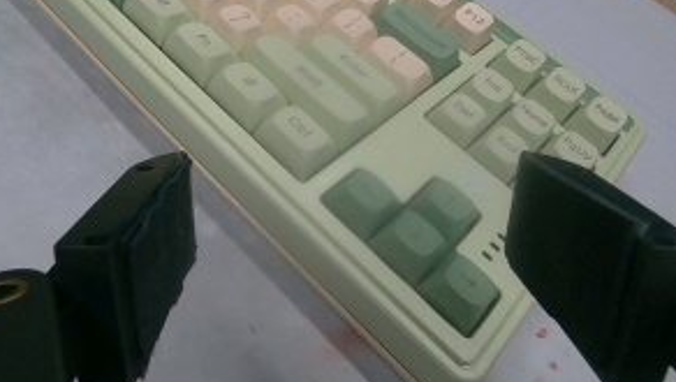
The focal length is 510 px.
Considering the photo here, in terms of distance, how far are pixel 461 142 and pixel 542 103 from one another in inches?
1.88

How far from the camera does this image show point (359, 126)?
167 millimetres

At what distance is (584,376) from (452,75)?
11.7cm

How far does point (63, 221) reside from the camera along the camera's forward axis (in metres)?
0.145

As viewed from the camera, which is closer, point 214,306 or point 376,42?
point 214,306

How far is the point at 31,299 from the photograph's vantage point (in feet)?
0.211

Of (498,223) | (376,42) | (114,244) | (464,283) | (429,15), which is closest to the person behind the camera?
(114,244)

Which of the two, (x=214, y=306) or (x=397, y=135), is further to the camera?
(x=397, y=135)

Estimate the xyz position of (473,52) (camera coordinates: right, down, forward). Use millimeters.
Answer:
(56, -58, 211)

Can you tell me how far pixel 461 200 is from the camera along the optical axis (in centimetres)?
16.1

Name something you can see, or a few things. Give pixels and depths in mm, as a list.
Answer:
- arrow keys [413, 230]: 148 mm

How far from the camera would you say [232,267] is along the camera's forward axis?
15.5 cm

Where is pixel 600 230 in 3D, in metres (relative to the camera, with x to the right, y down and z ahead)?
(0.040, 0.006, 0.078)

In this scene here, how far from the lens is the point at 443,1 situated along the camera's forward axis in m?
0.212

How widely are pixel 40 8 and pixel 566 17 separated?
300mm

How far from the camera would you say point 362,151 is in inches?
6.60

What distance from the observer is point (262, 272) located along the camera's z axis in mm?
157

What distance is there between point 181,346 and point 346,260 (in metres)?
0.051
